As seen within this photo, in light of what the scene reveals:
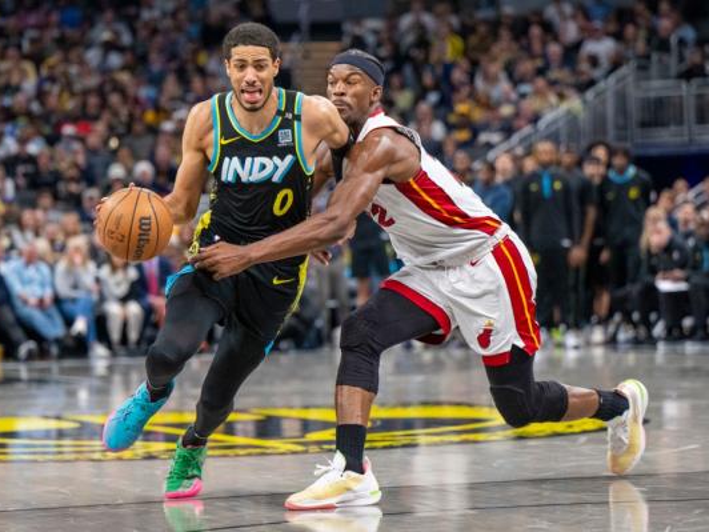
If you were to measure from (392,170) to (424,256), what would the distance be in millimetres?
545

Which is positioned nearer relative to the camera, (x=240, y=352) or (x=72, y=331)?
(x=240, y=352)

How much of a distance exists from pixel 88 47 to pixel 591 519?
2090 cm

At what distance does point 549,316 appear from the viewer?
51.8 ft

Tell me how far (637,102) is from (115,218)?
16.1 metres

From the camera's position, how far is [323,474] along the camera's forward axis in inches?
247

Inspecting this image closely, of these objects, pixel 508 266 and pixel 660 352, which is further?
pixel 660 352

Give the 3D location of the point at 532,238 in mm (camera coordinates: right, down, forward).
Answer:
(1849, -291, 15619)

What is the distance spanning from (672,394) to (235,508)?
5.36 metres

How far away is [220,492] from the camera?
647cm

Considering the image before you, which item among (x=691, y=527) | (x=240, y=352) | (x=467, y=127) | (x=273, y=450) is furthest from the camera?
(x=467, y=127)

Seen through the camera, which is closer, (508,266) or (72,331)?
(508,266)

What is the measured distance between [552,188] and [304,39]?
465 inches

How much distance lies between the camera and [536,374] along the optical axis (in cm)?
1239

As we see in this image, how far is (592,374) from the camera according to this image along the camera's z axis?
1231cm

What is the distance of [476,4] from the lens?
26.7 metres

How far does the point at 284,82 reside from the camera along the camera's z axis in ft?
82.3

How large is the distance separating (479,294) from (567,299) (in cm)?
932

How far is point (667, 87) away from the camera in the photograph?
69.5ft

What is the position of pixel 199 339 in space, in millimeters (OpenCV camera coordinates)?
(-635, 300, 6131)

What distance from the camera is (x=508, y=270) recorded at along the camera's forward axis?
6.62m

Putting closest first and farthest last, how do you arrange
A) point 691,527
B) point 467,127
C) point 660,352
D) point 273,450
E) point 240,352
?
point 691,527, point 240,352, point 273,450, point 660,352, point 467,127

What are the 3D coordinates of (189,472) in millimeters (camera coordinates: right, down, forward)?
(-702, 881, 6396)
